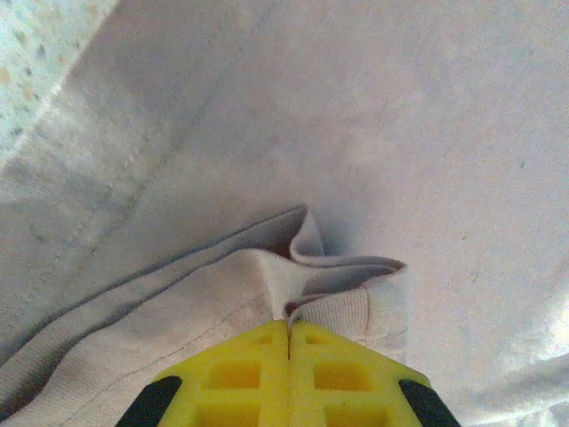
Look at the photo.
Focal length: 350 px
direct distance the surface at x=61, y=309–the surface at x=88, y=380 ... 2.2 centimeters
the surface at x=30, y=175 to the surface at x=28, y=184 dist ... 0.2 centimeters
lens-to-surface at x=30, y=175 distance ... 7.7 centimeters
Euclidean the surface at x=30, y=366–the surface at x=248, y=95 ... 9.2 centimeters
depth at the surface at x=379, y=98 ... 10.4 centimeters
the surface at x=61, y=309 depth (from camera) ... 9.1 centimeters
